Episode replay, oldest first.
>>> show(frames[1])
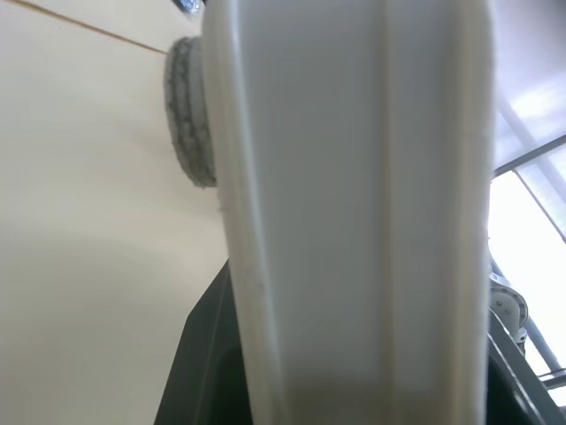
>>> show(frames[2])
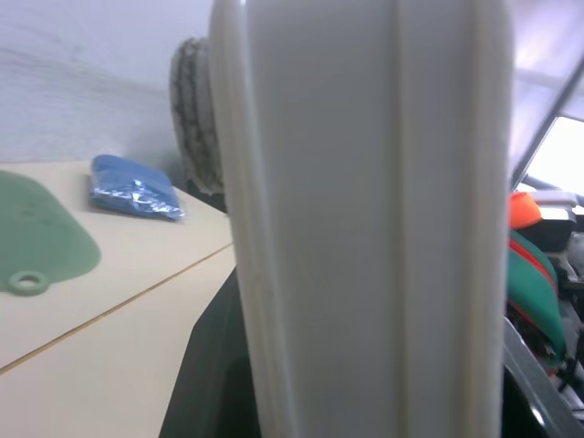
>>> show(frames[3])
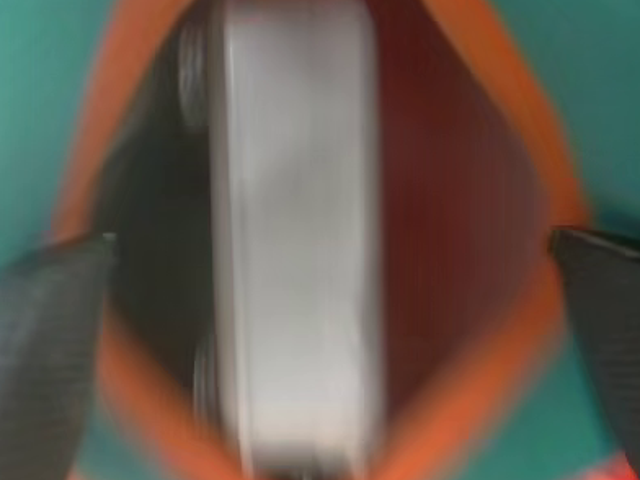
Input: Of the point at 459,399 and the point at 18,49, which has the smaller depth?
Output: The point at 18,49
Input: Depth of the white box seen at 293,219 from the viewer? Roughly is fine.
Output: 9 cm
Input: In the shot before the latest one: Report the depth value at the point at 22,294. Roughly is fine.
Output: 36 cm
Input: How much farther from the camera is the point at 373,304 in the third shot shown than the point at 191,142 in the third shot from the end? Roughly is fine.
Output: 4 cm
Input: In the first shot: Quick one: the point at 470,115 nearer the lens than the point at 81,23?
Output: Yes
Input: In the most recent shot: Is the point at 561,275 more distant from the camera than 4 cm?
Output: Yes
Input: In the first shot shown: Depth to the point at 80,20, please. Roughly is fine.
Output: 27 cm
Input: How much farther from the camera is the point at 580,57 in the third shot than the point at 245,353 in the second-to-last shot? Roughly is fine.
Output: 2 cm
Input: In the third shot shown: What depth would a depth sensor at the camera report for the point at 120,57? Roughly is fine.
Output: 8 cm
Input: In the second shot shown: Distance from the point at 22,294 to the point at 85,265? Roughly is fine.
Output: 8 cm
